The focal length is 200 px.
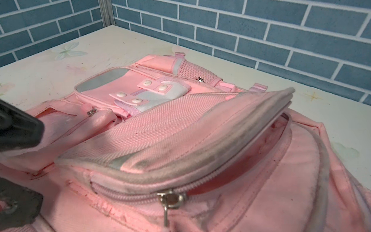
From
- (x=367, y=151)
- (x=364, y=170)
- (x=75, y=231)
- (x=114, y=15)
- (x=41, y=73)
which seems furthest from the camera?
(x=114, y=15)

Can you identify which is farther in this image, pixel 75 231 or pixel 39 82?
pixel 39 82

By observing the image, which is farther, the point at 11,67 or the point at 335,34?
the point at 11,67

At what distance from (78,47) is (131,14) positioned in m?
0.225

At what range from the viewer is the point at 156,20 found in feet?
2.162

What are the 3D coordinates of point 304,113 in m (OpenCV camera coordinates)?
(0.213, -0.001, 0.393)

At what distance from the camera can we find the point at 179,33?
2.071 ft

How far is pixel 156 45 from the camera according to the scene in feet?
1.973

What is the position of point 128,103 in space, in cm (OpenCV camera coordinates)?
(-8.4, -1.5, 28.4)

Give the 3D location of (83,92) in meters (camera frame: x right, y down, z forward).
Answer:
(-0.160, -0.034, 0.298)

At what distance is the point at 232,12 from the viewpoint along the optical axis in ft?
1.697

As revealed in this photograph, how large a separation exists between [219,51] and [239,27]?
7.9 cm

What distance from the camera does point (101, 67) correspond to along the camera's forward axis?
495 millimetres

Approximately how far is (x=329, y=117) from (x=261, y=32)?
9.01 inches

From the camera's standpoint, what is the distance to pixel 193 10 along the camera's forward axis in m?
0.571

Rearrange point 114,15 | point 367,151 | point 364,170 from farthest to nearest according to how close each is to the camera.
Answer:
point 114,15 > point 367,151 > point 364,170

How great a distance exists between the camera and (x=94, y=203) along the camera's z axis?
13.2cm

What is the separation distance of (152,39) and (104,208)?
0.581 meters

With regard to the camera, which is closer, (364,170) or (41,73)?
(364,170)

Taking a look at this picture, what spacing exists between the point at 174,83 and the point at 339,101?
32.7 cm

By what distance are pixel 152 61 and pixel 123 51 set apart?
0.227m

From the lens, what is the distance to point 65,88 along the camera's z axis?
421 millimetres

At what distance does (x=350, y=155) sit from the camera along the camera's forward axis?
0.324 meters
